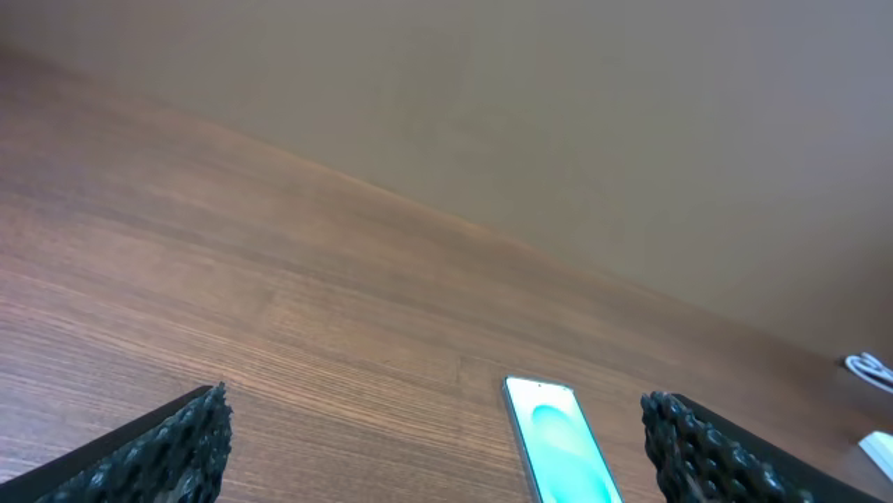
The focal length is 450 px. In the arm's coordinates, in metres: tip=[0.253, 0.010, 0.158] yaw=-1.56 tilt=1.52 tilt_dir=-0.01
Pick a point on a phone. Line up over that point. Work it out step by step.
Phone: pixel (561, 446)
Where the gripper would land: below the image
Offset right in the image: about 0.164 m
Offset up in the image: about 0.161 m
Image right, in the arm's axes = (cos(yaw), sin(yaw)) = (cos(-1.56), sin(-1.56)) = (0.011, -1.000)
Image up, in the arm's axes = (-sin(yaw), cos(yaw)) = (1.000, 0.011)
Move = offset right * image right + offset up * image up = 0.164 * (0.011, -1.000) + 0.161 * (1.000, 0.011) = (0.163, -0.162) m
Goal = tip + move = (0.253, 0.010) + (0.163, -0.162) = (0.416, -0.152) m
Distance to move = sqrt(0.163^2 + (-0.162)^2) = 0.230 m
Lined up to begin with (within 0.02 m)? 0.230 >= 0.02, so no
